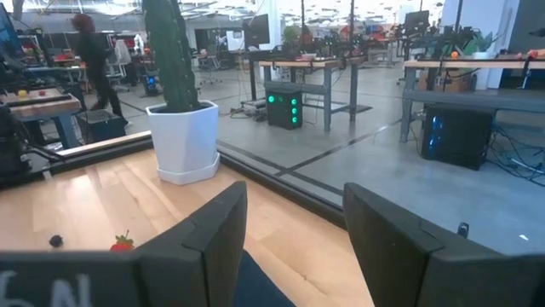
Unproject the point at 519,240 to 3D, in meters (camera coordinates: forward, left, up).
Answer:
(1.341, -1.208, -0.424)

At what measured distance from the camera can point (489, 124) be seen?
194.2 cm

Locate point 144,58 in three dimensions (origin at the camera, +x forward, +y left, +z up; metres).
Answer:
(4.108, 1.885, 1.417)

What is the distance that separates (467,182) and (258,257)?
2070 mm

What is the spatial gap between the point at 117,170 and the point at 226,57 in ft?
12.77

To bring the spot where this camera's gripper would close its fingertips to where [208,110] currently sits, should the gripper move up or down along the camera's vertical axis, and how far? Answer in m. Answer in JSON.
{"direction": "up", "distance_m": 0.099}

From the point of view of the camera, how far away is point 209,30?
12.992ft

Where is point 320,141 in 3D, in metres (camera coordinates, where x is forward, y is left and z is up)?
(2.771, -0.492, 0.127)

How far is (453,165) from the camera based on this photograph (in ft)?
7.01

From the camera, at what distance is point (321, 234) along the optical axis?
15.24 inches

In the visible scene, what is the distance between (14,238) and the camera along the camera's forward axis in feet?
1.32

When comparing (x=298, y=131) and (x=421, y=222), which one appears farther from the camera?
(x=298, y=131)

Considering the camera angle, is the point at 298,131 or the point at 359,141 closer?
the point at 359,141

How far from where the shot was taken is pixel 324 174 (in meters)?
2.10

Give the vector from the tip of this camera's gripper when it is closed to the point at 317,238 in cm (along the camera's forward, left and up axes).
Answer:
(27.1, -5.2, -9.7)

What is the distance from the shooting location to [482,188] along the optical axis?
1805 mm

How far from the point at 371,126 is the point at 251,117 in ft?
5.03

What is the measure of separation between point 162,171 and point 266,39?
9.820 feet

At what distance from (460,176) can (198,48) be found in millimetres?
3566

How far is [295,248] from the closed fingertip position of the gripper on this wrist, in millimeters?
275

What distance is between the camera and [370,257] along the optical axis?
0.08 meters

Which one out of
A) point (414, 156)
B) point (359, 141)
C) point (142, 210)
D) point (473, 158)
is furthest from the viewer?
point (359, 141)

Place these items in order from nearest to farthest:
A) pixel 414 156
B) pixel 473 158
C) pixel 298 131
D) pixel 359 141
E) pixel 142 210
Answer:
pixel 142 210, pixel 473 158, pixel 414 156, pixel 359 141, pixel 298 131

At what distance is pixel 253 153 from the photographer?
8.326ft

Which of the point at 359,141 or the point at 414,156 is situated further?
the point at 359,141

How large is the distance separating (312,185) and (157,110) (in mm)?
1537

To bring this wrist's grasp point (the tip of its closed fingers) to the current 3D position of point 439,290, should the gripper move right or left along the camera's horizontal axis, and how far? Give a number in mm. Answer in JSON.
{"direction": "right", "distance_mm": 24}
